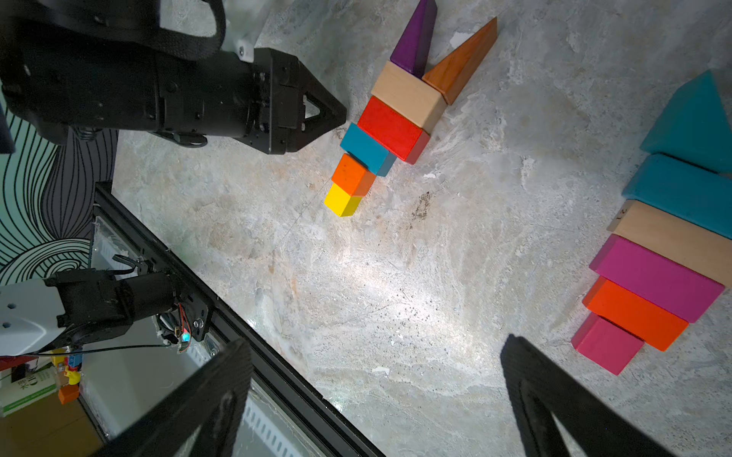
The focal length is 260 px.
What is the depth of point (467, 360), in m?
0.240
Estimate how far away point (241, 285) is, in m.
0.357
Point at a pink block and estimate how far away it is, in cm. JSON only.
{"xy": [675, 288], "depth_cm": 17.1}
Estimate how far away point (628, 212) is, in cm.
17.8
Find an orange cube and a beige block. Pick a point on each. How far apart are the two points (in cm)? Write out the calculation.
Orange cube: at (354, 178), depth ≈ 25.0 cm
Beige block: at (402, 91), depth ≈ 22.4 cm
Offset in the image plane ≈ 7.9 cm
Depth offset = 25.0 − 22.4 = 2.6 cm
Distance = √(offset in the image plane² + depth offset²) = √(7.9² + 2.6²) = 8.3 cm
